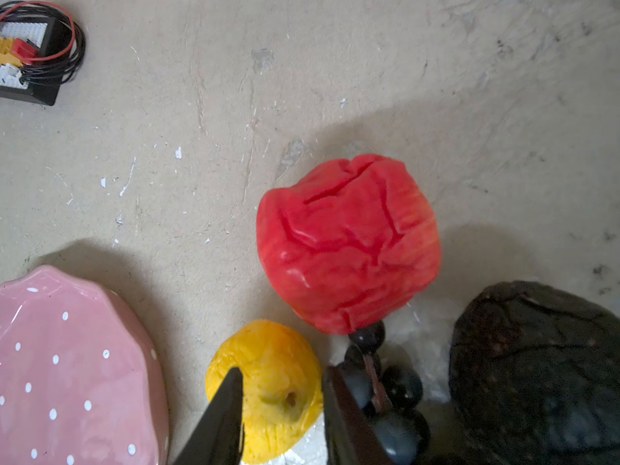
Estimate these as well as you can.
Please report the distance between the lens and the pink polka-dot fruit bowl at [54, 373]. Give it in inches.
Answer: Looks like 7.0 inches.
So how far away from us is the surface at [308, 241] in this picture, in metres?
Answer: I'd estimate 0.097 metres.
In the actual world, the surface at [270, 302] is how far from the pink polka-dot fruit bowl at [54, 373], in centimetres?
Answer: approx 17.2 centimetres
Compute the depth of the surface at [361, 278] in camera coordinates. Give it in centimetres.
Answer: Depth: 9.5 centimetres.
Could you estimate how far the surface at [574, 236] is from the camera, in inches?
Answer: The depth is 5.7 inches.
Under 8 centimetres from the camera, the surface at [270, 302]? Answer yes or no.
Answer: no
